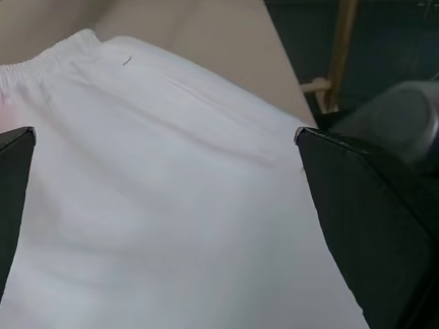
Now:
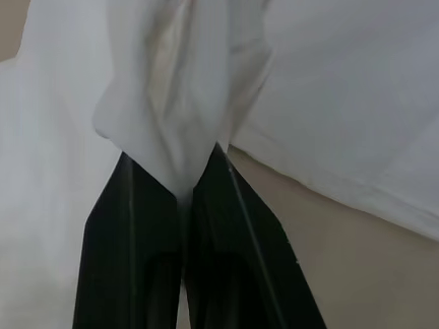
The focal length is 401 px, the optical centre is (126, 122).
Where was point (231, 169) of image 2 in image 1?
on the gripper
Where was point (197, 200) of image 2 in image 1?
on the gripper
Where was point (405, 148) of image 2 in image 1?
out of view
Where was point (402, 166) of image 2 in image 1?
out of view
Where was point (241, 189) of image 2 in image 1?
on the gripper
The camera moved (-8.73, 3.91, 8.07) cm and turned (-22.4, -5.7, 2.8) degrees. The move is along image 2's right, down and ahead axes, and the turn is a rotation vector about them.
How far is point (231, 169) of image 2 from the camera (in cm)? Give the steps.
In image 1: it moves with the camera, so can't triangulate
Depth: about 6.7 cm
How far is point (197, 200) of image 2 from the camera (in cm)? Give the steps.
In image 1: it moves with the camera, so can't triangulate
Depth: about 6.3 cm
